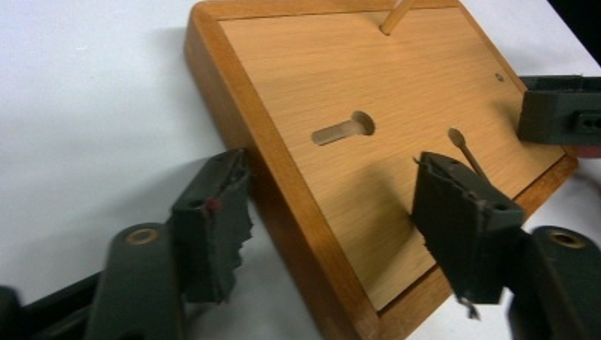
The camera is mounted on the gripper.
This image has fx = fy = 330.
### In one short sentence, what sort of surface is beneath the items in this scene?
They are over a plain, pale white or light grey surface.

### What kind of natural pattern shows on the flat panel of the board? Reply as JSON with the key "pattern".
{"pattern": "wood grain"}

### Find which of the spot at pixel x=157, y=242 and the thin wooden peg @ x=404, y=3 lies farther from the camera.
the thin wooden peg @ x=404, y=3

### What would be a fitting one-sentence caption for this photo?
Dark robotic grippers are positioned around a framed wooden board with cutouts in it.

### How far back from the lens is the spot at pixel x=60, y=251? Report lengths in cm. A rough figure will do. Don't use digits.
eight centimetres

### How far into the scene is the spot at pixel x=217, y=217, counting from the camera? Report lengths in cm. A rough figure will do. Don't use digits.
seven centimetres

